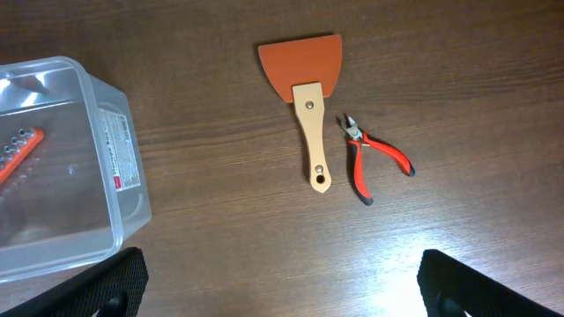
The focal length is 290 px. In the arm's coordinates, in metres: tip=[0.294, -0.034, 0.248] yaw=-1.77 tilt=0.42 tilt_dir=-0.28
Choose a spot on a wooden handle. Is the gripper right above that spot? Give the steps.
Wooden handle: at (308, 93)
Spot straight below the gripper: (272, 183)
Error right in the image ≈ 0.042 m
Error up in the image ≈ 0.107 m
Image right, in the arm's axes = (cos(yaw), sin(yaw)) = (cos(-1.77), sin(-1.77)) = (-0.198, -0.980)
Image up, in the arm's axes = (-sin(yaw), cos(yaw)) = (0.980, -0.198)
Move = error right * image right + error up * image up = 0.042 * (-0.198, -0.980) + 0.107 * (0.980, -0.198) = (0.097, -0.062) m
Target = tip + move = (0.294, -0.034) + (0.097, -0.062) = (0.391, -0.096) m
Length of the move = sqrt(0.097^2 + (-0.062)^2) = 0.115 m
Lined up (within 0.02 m)? 0.115 >= 0.02, so no
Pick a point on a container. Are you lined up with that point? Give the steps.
Container: at (75, 207)
Spot straight below the gripper: (272, 183)
Error right in the image ≈ -0.245 m
Error up in the image ≈ -0.031 m
Image right, in the arm's axes = (cos(yaw), sin(yaw)) = (cos(-1.77), sin(-1.77)) = (-0.198, -0.980)
Image up, in the arm's axes = (-sin(yaw), cos(yaw)) = (0.980, -0.198)
Move = error right * image right + error up * image up = -0.245 * (-0.198, -0.980) + (-0.031) * (0.980, -0.198) = (0.018, 0.246) m
Target = tip + move = (0.294, -0.034) + (0.018, 0.246) = (0.312, 0.212) m
Length of the move = sqrt(0.018^2 + 0.246^2) = 0.247 m
Lined up (within 0.02 m)? 0.247 >= 0.02, so no
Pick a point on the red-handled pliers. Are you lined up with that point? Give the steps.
Red-handled pliers: at (361, 139)
Spot straight below the gripper: (272, 183)
Error right in the image ≈ 0.108 m
Error up in the image ≈ 0.056 m
Image right, in the arm's axes = (cos(yaw), sin(yaw)) = (cos(-1.77), sin(-1.77)) = (-0.198, -0.980)
Image up, in the arm's axes = (-sin(yaw), cos(yaw)) = (0.980, -0.198)
Move = error right * image right + error up * image up = 0.108 * (-0.198, -0.980) + 0.056 * (0.980, -0.198) = (0.033, -0.117) m
Target = tip + move = (0.294, -0.034) + (0.033, -0.117) = (0.327, -0.151) m
Length of the move = sqrt(0.033^2 + (-0.117)^2) = 0.122 m
Lined up (within 0.02 m)? 0.122 >= 0.02, so no
